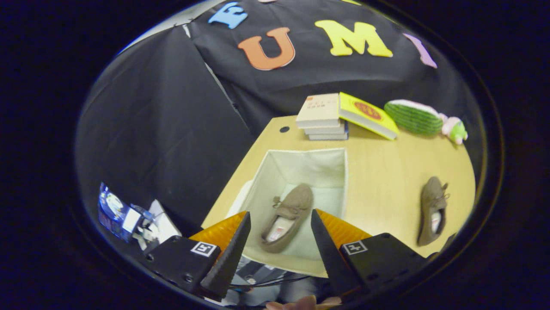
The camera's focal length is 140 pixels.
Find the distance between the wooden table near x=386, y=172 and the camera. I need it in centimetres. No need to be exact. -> about 35 cm
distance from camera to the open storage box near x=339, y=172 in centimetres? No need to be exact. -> about 32 cm
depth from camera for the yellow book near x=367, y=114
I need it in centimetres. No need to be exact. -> about 43 cm
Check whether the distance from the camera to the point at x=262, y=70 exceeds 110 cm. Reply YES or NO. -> NO
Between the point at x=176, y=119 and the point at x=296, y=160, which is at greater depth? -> the point at x=176, y=119
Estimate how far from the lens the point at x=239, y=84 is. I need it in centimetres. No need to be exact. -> about 79 cm
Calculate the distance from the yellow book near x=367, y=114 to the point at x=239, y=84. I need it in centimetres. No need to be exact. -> about 80 cm
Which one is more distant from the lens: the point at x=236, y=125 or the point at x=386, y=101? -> the point at x=236, y=125
